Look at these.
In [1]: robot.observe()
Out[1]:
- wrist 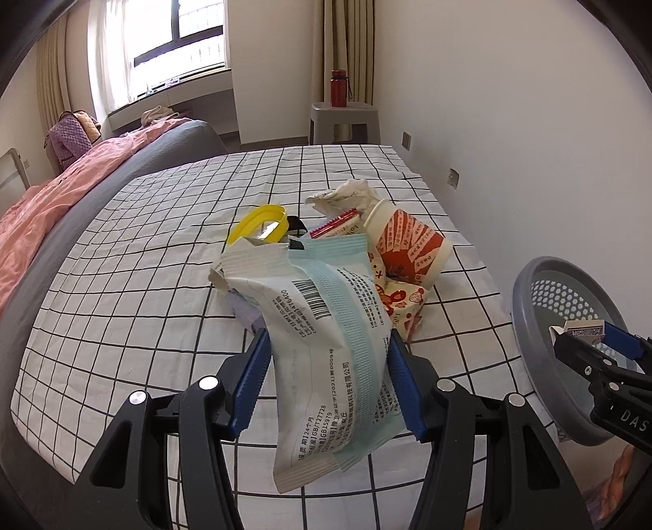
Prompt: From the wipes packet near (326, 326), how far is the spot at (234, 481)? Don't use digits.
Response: Six inches.

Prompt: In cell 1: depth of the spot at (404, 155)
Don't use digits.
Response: Forty-eight inches.

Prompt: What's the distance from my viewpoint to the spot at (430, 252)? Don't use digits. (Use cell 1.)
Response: Eight inches.

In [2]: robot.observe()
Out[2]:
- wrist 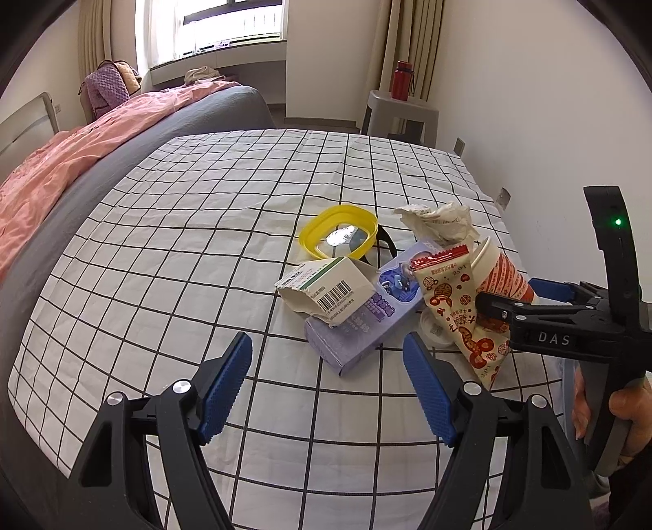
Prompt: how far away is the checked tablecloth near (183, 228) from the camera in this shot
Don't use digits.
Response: Eleven inches.

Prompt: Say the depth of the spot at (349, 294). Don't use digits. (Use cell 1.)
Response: Four inches.

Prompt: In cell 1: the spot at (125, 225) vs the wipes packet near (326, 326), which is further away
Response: The spot at (125, 225).

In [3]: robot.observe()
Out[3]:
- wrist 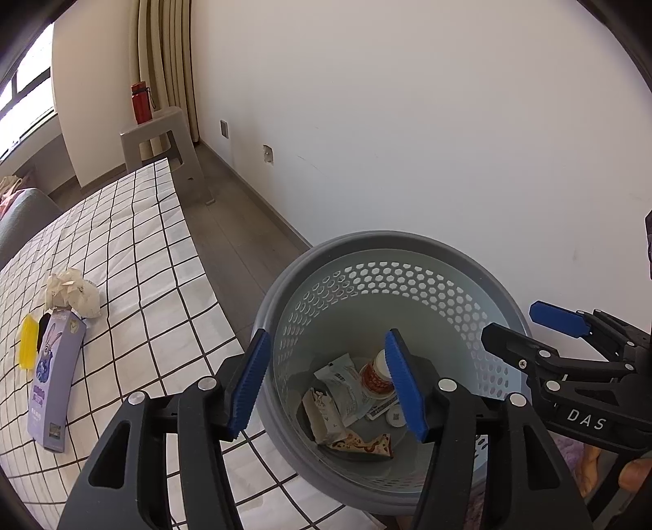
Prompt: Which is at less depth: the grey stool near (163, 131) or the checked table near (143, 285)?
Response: The checked table.

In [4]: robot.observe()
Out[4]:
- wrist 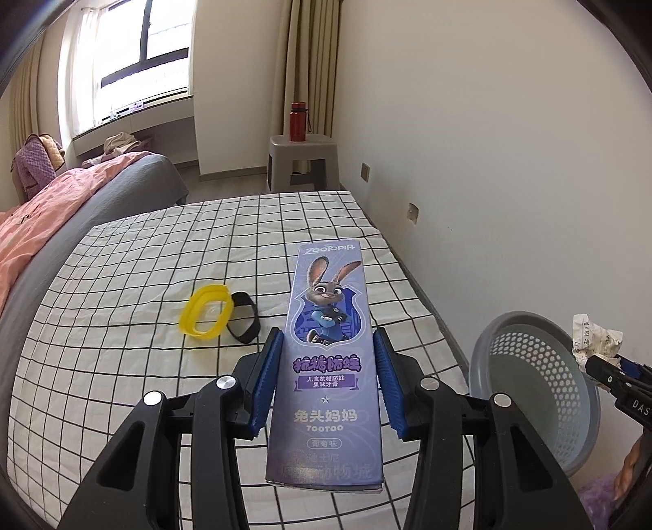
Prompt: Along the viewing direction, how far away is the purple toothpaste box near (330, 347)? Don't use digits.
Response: Four inches.

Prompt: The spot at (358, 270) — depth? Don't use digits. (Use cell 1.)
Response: Four inches.

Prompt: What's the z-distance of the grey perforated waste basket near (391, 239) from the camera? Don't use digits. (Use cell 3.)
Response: Ten inches.

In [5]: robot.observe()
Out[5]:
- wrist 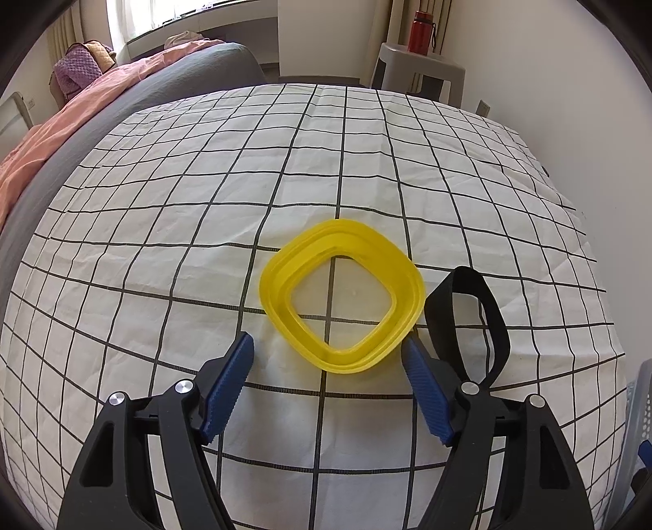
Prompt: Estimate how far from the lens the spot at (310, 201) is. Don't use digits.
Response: Seven inches.

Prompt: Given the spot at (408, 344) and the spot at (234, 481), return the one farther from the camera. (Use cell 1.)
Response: The spot at (408, 344).

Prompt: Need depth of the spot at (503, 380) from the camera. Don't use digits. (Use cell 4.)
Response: Fourteen inches.

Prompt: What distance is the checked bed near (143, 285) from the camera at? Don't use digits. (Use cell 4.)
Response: Twelve inches.

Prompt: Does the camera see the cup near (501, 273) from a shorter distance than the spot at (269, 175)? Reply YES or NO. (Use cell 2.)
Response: YES.

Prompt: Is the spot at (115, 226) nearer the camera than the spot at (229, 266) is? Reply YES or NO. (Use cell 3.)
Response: YES.

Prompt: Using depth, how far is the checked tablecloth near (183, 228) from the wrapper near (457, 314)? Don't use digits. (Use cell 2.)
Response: Twelve inches.

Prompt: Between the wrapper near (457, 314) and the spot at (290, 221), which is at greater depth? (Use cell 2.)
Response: The spot at (290, 221).

